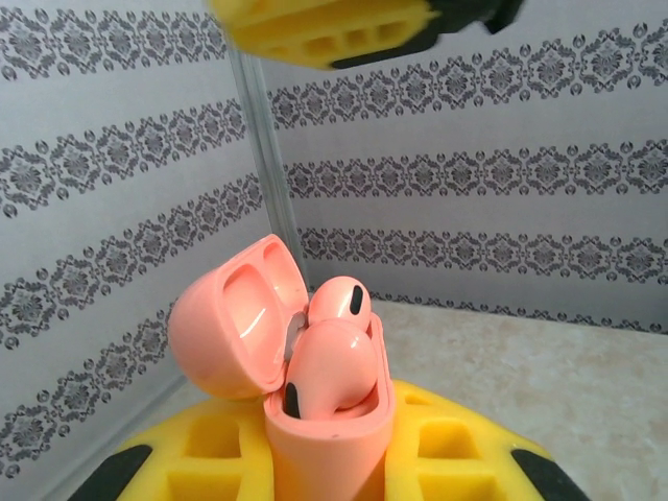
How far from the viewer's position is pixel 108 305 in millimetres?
546

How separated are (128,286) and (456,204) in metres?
0.508

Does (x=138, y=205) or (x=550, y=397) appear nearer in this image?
(x=550, y=397)

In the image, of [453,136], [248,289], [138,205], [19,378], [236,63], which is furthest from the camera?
[236,63]

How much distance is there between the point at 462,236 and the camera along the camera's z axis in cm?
67.6

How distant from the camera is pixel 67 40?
1.588ft

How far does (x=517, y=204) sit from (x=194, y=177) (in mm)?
502

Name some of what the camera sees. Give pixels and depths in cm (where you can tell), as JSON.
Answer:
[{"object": "lid", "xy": [235, 325]}, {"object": "coral charging case", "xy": [325, 419], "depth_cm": 6.5}]

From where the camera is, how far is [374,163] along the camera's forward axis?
2.282 ft

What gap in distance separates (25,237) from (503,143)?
0.621 m

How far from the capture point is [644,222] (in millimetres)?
541

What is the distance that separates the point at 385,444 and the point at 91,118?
581mm

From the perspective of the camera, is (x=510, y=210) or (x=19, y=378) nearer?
(x=19, y=378)

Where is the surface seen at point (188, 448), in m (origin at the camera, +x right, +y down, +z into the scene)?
(-0.022, 0.031, 0.064)

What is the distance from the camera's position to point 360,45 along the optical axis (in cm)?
13.4

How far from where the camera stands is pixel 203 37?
655 millimetres

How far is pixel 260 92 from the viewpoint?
729mm

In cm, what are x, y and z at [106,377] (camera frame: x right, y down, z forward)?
(-29.7, 16.6, 54.9)
